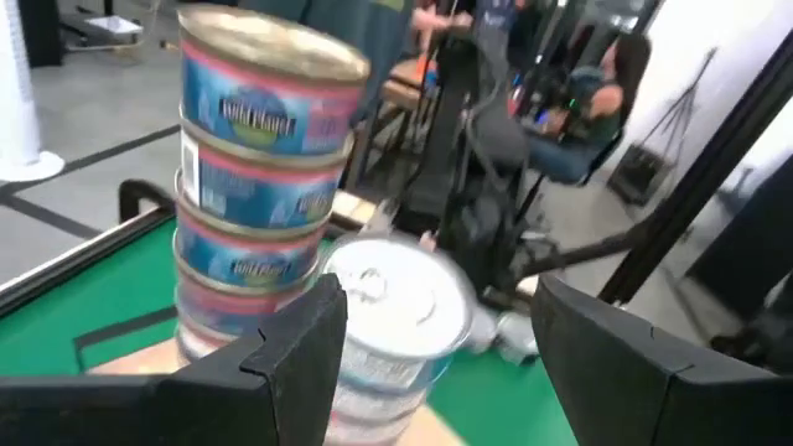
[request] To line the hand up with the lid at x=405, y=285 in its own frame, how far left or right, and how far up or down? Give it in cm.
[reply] Left by 0.8 centimetres, down by 4.5 centimetres.
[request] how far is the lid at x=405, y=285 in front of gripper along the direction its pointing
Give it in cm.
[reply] About 9.1 centimetres.
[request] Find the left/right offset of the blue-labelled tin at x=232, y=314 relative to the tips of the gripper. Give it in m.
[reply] Left by 0.106 metres.
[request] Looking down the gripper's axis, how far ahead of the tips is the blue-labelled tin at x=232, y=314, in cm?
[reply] About 9.9 centimetres.
